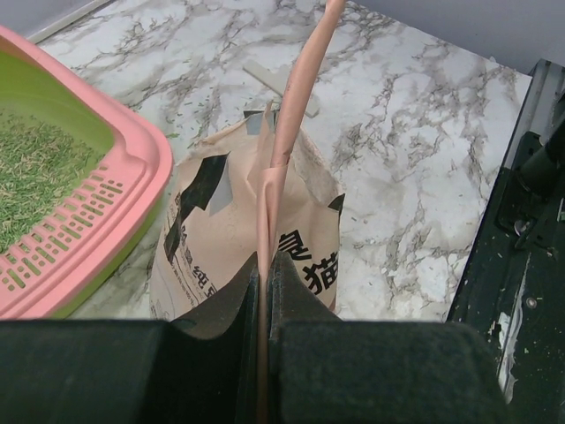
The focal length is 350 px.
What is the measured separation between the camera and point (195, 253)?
0.200 meters

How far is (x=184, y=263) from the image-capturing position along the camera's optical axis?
208 mm

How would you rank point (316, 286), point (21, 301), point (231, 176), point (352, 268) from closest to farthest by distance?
point (231, 176), point (316, 286), point (21, 301), point (352, 268)

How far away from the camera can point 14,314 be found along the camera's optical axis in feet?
0.855

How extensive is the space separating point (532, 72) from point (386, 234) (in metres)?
0.481

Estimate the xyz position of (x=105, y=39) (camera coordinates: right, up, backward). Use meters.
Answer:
(-0.296, 0.291, -0.561)

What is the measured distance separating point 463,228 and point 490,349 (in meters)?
0.148

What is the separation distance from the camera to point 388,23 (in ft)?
2.156

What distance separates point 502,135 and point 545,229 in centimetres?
16.8

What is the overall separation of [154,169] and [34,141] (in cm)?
22.6

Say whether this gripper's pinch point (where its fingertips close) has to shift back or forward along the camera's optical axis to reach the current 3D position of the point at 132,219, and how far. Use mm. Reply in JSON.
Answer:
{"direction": "forward", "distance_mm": 165}

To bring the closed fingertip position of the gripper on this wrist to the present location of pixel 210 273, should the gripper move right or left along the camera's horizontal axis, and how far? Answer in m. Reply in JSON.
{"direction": "left", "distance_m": 0.035}

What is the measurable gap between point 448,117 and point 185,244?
49.2 cm

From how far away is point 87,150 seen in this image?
1.453 ft

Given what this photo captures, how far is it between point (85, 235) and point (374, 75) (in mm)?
497

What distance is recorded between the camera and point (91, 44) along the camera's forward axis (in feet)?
1.812

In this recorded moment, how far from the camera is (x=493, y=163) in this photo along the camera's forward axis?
0.502m

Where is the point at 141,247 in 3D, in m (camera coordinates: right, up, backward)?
(-0.163, -0.035, -0.390)

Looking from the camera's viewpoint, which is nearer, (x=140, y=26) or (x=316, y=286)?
(x=316, y=286)

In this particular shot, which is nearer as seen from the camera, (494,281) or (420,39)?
(494,281)

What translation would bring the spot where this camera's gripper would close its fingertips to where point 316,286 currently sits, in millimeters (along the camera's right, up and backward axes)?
(27, -26, -69)

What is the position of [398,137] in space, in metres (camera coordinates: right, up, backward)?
(0.167, 0.117, -0.511)

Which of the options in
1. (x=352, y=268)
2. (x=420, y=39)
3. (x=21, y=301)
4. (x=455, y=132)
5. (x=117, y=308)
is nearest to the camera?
(x=21, y=301)

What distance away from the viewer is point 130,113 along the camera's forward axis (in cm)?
37.4

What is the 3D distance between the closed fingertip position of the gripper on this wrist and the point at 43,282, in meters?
0.225

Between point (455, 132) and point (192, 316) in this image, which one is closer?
point (192, 316)

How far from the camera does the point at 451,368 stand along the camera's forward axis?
0.030m
